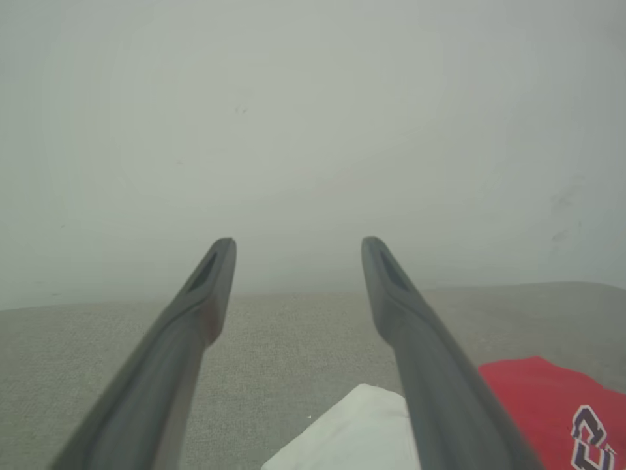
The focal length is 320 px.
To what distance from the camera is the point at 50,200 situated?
51.7cm

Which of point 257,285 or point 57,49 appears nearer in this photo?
point 57,49

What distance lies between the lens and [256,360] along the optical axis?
0.328 meters

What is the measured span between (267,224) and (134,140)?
10.38 inches

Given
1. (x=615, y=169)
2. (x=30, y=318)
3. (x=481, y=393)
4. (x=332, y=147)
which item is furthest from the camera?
(x=615, y=169)

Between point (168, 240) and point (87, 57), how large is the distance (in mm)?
315

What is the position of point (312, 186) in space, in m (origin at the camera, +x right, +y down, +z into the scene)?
(-0.001, -0.092, 0.596)

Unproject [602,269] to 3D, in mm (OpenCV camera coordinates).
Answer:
(775, 93, 833)

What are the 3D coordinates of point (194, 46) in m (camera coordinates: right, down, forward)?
(-0.185, -0.296, 0.480)

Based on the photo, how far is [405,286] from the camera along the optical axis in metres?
0.082

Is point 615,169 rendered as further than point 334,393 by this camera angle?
Yes

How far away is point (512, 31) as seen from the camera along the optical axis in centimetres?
56.5

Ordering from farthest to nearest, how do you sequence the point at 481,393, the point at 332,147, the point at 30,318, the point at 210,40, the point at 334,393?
1. the point at 332,147
2. the point at 210,40
3. the point at 30,318
4. the point at 334,393
5. the point at 481,393

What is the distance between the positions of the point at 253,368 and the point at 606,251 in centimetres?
97.1

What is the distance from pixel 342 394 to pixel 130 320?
0.274m

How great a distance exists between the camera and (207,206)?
57.1cm

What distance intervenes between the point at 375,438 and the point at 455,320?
21.7 cm

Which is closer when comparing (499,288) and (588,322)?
(588,322)

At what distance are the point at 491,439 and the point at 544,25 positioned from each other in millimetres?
791

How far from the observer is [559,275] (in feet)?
2.648

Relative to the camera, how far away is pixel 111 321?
1.251 feet

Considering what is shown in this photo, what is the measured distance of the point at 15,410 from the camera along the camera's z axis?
252 millimetres

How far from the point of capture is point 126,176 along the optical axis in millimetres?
528
